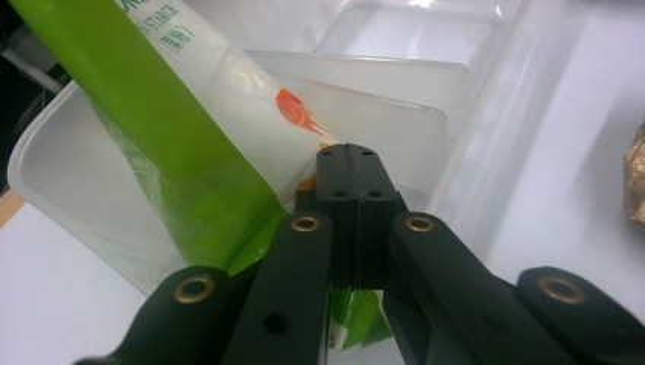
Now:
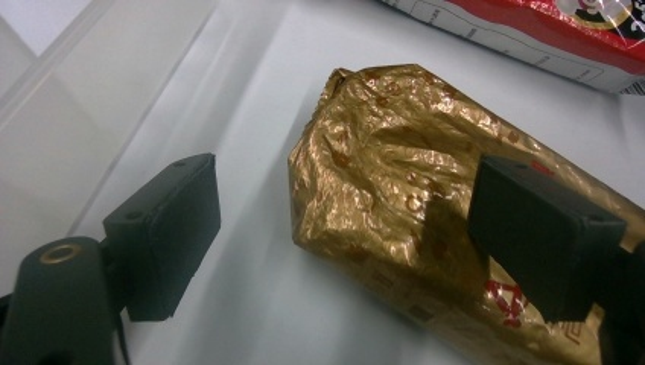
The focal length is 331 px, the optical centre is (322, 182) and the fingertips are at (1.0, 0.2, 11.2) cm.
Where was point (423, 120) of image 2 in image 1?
out of view
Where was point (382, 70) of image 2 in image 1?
out of view
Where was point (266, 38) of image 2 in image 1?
[567, 53]
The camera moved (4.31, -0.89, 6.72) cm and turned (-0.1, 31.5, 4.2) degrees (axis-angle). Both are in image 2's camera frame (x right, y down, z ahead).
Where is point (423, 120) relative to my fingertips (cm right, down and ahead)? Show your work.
In image 1: out of view, so can't triangulate
Depth ≈ 11.9 cm
Right of the camera = (x - centre x) * depth / focal length = (423 - 322) * 11.9 / 331 = 3.6 cm
Down from the camera = (y - centre y) * depth / focal length = (120 - 182) * 11.9 / 331 = -2.2 cm
Offset = (right, down, depth) - fingertips = (3.6, -2.2, 11.9) - (1.0, 0.2, 11.2) = (2.6, -2.4, 0.7) cm
Between the fingers? no
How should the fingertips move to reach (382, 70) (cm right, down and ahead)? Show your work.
In image 1: out of view, so can't triangulate
Depth ≈ 12.8 cm
Right of the camera = (x - centre x) * depth / focal length = (382 - 322) * 12.8 / 331 = 2.3 cm
Down from the camera = (y - centre y) * depth / focal length = (70 - 182) * 12.8 / 331 = -4.3 cm
Offset = (right, down, depth) - fingertips = (2.3, -4.3, 12.8) - (1.0, 0.2, 11.2) = (1.3, -4.5, 1.6) cm
Between the fingers? no
